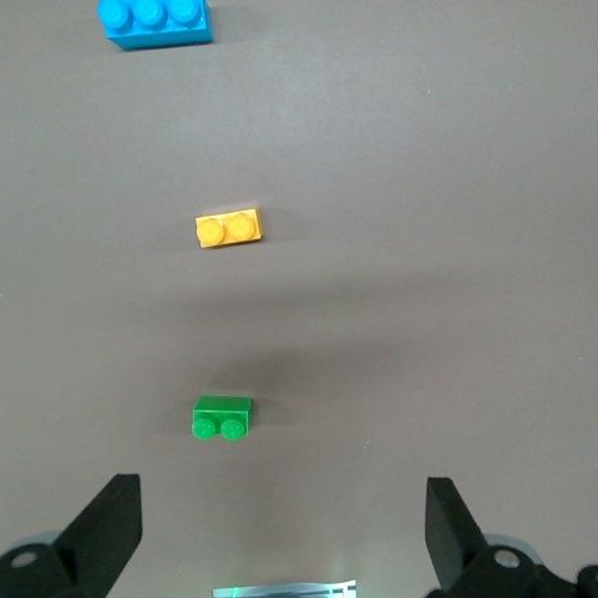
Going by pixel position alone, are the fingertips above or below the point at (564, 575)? above
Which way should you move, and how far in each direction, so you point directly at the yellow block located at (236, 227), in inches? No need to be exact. left: 3in, up: 4in
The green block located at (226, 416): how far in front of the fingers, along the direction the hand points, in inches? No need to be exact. 14in
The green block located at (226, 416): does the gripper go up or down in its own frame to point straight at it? down
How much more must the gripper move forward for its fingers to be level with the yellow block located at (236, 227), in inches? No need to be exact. 13in
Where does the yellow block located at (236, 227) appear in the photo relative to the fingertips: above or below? above
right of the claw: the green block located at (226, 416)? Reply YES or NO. NO
